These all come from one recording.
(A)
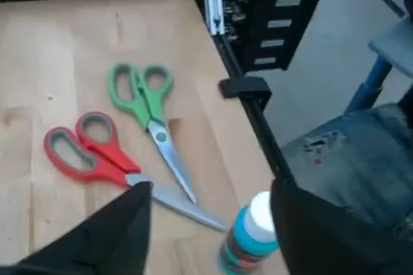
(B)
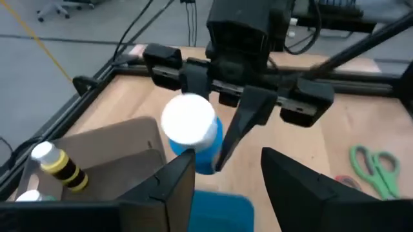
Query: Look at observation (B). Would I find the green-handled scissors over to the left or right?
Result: Right.
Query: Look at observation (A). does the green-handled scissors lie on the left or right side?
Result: Left.
